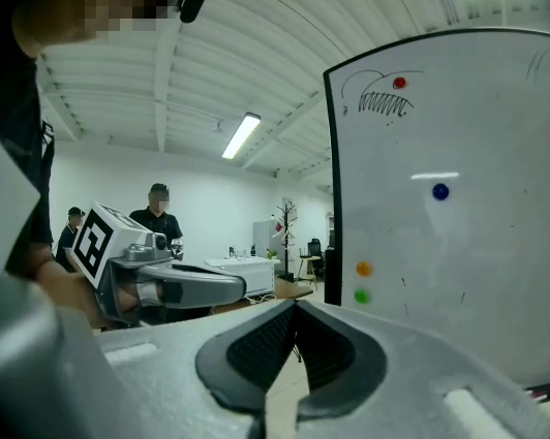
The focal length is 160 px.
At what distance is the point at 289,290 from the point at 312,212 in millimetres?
3312

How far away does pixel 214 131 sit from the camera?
245.3cm

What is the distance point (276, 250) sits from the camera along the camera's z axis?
2.92 m

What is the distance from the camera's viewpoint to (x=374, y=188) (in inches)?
11.10

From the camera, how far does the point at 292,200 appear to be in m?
3.97

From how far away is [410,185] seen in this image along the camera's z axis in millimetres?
227

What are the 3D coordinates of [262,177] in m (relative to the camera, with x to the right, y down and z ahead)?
(-0.326, -1.036, 3.774)

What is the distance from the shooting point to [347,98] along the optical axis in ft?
1.10

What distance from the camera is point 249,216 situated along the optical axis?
11.611 feet

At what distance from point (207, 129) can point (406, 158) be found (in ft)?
9.63

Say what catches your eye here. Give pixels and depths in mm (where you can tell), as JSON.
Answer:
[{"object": "red magnet", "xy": [399, 84]}, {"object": "orange magnet", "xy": [365, 268], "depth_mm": 283}]

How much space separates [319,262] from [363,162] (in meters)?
3.91

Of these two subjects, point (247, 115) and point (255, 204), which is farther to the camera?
point (255, 204)

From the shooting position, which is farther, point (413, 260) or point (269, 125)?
point (269, 125)

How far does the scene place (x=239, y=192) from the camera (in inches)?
136.07

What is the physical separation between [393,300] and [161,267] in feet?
1.23

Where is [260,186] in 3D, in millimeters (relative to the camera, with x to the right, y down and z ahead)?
(-366, -793, 3723)

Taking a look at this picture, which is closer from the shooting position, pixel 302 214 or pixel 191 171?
pixel 191 171
